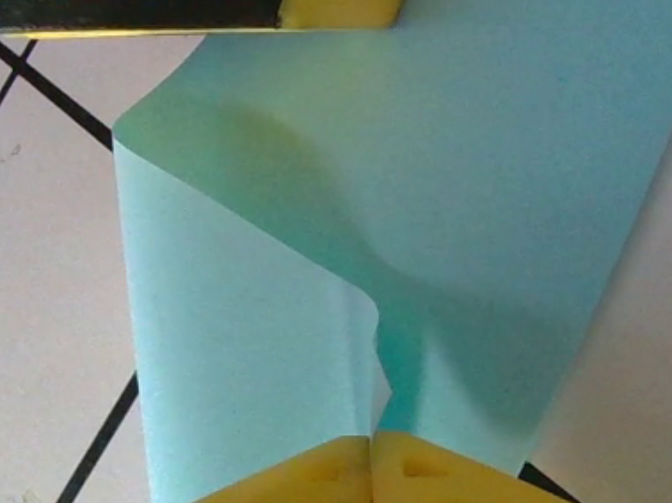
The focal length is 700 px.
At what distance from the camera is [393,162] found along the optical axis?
0.363 feet

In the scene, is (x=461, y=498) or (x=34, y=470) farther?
(x=34, y=470)

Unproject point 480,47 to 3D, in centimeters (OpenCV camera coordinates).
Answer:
(2.4, -3.4, 11.5)

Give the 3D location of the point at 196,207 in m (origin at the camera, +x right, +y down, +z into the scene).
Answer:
(-0.025, -0.008, 0.129)

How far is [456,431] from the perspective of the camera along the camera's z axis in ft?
0.314

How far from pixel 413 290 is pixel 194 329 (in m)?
0.040

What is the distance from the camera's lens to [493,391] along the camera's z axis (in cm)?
9.6

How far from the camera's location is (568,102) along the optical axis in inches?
4.16

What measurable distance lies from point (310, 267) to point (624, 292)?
4.7 cm

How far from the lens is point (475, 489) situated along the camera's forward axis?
2.95 inches

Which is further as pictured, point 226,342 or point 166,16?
point 226,342

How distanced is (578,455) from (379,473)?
0.031 meters

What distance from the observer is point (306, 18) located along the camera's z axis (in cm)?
9.7

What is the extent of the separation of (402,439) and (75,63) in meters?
0.138

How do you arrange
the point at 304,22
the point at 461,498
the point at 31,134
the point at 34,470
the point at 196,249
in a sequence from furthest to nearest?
the point at 31,134
the point at 34,470
the point at 196,249
the point at 304,22
the point at 461,498

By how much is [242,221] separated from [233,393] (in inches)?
1.15

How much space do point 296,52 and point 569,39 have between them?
0.048 metres

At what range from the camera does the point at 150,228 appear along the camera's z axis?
0.441ft

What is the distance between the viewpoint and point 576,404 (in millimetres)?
96

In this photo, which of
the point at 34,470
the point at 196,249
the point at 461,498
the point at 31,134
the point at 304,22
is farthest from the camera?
the point at 31,134

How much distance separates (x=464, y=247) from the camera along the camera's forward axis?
103 mm

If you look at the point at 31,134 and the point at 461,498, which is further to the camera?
the point at 31,134

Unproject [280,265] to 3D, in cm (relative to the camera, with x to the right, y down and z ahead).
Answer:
(-0.9, 0.2, 11.4)
